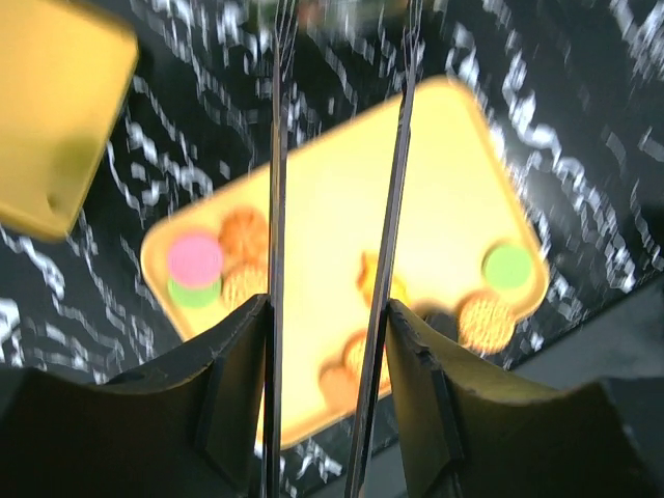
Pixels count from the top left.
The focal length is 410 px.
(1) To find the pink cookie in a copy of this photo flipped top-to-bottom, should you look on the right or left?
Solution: Left
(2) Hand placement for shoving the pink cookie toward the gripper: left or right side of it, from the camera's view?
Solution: Left
